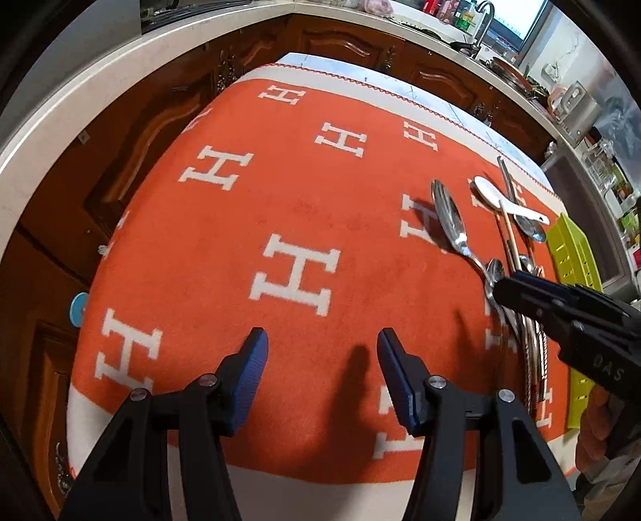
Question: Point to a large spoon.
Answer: column 449, row 216

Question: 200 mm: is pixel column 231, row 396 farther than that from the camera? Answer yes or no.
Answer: No

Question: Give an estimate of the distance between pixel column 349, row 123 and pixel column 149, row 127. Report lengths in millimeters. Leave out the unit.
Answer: 234

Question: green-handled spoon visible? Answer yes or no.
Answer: No

